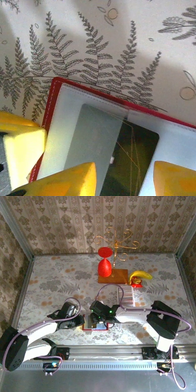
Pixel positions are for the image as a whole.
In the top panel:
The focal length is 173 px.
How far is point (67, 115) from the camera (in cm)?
12.3
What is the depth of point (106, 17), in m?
0.119
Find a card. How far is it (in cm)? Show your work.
Location: (134, 145)
Opposite edges: (109, 165), (144, 176)
Span in the image = sqrt((144 - 109)^2 + (176 - 165)^2) = 37 px
Physical span ≈ 2.3 cm
Depth = focal length * physical span / span in the image = 173 * 2.3 / 37 = 10.8 cm
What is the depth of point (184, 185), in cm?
6.9
